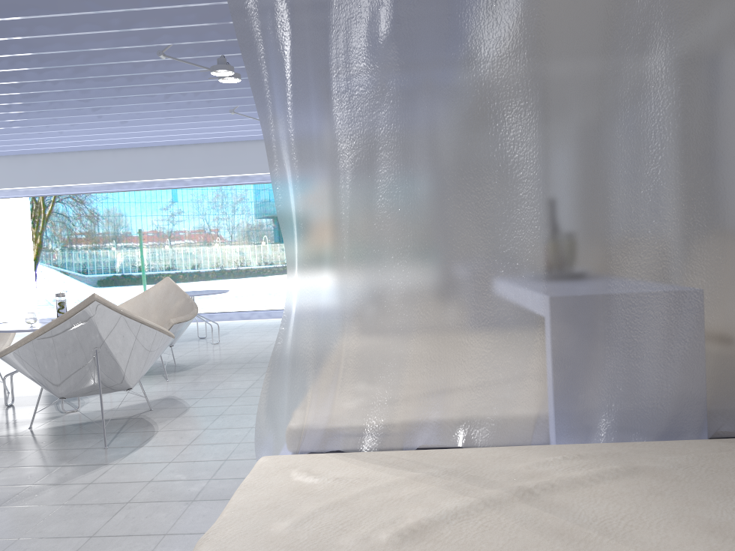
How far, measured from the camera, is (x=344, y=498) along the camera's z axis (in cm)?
133

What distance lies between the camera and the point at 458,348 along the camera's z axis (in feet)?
5.95

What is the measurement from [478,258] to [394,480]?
2.18 ft

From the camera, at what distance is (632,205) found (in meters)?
1.78

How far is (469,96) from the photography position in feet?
5.80

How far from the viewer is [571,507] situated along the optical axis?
124 cm

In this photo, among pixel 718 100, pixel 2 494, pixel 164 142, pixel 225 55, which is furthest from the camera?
pixel 164 142

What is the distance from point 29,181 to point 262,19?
8.62 metres

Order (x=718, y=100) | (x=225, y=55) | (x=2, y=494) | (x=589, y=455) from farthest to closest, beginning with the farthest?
(x=225, y=55) → (x=2, y=494) → (x=718, y=100) → (x=589, y=455)

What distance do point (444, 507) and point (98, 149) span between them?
29.6 ft

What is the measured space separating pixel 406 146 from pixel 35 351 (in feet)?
7.92

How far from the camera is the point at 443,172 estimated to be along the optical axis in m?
1.77

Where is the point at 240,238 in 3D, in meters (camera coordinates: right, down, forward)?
(-2.08, -0.60, 10.88)

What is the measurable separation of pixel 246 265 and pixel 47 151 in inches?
132

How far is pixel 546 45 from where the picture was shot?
5.58ft

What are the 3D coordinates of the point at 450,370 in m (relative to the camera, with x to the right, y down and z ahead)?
(0.23, 0.26, 1.81)

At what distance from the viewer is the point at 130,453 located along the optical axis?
312 centimetres

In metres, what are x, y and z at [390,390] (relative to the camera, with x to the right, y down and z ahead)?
(0.06, 0.31, 1.78)

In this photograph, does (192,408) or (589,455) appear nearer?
(589,455)

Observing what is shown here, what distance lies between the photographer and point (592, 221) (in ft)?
5.91

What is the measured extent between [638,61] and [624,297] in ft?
2.05

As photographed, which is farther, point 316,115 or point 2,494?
point 2,494

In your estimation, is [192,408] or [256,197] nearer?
[192,408]
